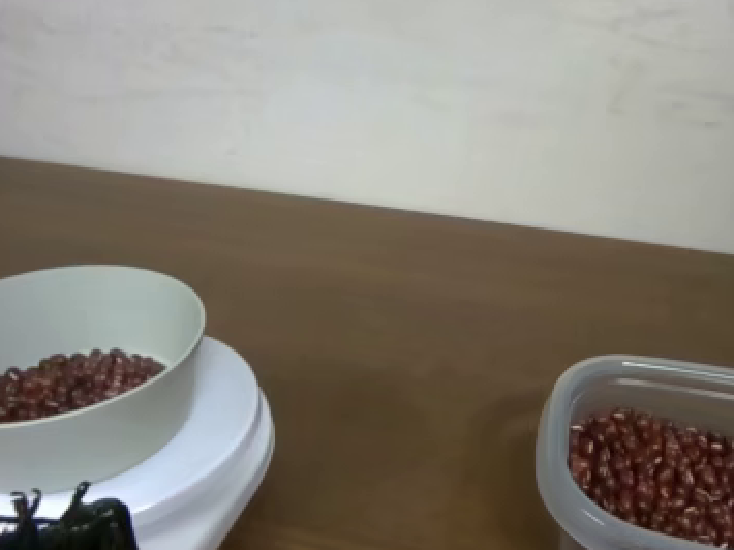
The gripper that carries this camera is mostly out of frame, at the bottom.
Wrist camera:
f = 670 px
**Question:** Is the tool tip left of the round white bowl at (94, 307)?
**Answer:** No

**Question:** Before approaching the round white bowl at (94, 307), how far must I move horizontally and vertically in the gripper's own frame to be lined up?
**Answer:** Left: 18.6 cm, then down: 7.1 cm

